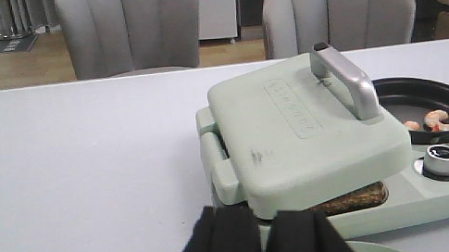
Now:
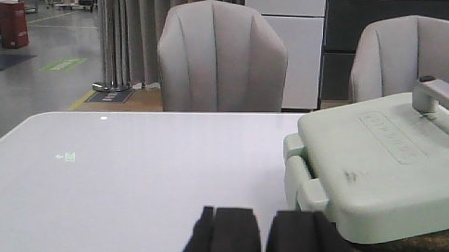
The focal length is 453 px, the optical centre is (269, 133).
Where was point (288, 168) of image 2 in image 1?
[202, 145]
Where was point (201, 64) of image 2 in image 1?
[106, 10]
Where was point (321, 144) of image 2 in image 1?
[230, 120]
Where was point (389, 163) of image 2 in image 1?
[290, 139]
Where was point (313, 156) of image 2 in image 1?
[223, 134]
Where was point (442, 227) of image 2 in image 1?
[337, 194]
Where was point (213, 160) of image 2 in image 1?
[131, 134]
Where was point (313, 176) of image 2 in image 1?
[225, 154]
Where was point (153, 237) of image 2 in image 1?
[79, 229]
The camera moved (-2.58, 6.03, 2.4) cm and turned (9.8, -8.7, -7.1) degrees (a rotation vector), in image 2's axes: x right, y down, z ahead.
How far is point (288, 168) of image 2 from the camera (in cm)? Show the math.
Same point in image 1: (202, 145)
Lens distortion: small
With the camera's turn undone = (202, 145) rotated by (-9.8, 8.7, 7.1) degrees = (265, 219)
Disparity in y = 219 - 168 = 51 px
Pixels from centre = 219 - 133 = 86 px
Depth = (focal length * move down - pixels from centre * move ahead) / disparity = (453 * 6.03 - 86 * 2.4) / 51 = (2731.59 - 206.4) / 51 = 2525.19 / 51 = 49.5 cm
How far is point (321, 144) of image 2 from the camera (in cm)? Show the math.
Same point in image 1: (230, 120)
Lens distortion: small
With the camera's turn undone = (230, 120) rotated by (-9.8, 8.7, 7.1) degrees = (296, 197)
Disparity in y = 197 - 144 = 53 px
Pixels from centre = 197 - 133 = 64 px
Depth = (focal length * move down - pixels from centre * move ahead) / disparity = (453 * 6.03 - 64 * 2.4) / 53 = (2731.59 - 153.6) / 53 = 2577.99 / 53 = 48.6 cm
